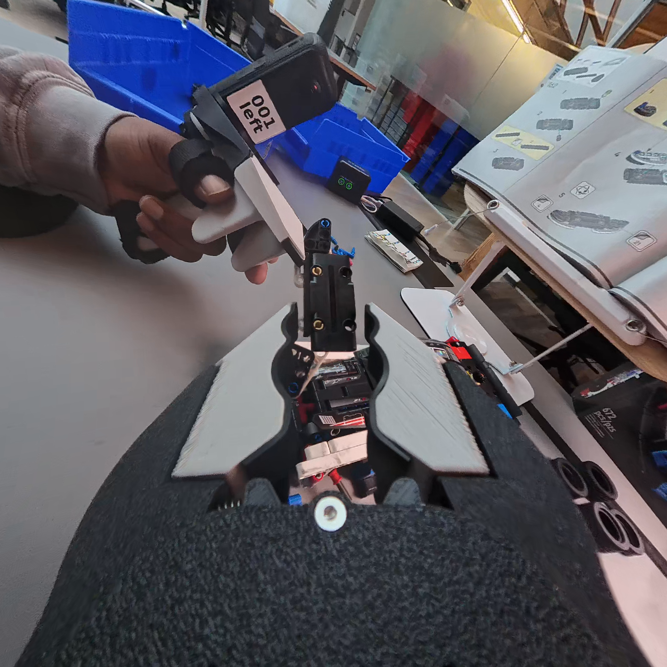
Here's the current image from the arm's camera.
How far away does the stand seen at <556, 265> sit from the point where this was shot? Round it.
29 cm
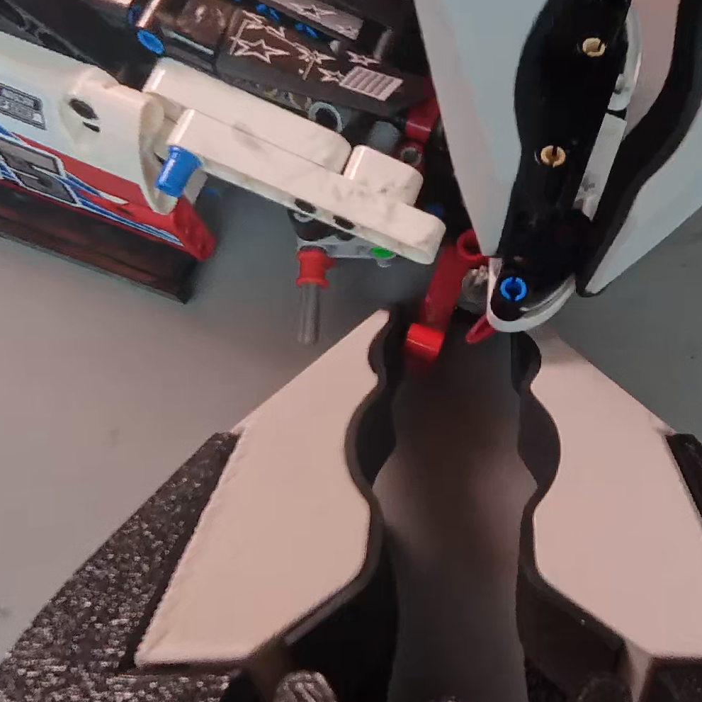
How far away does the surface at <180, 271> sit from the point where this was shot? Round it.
16 cm
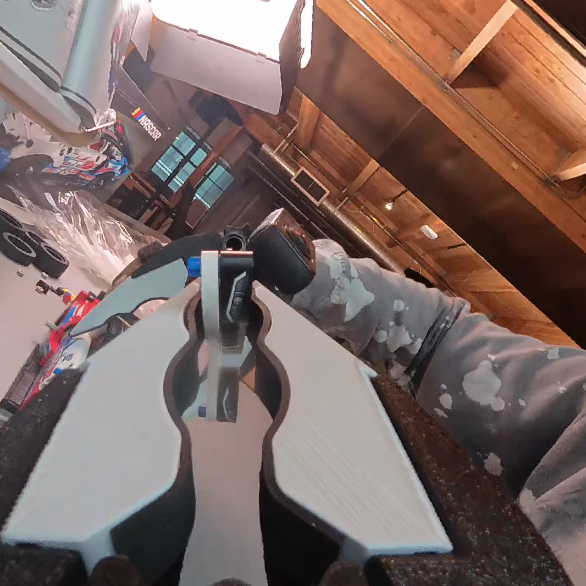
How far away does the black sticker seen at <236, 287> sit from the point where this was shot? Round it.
13 cm
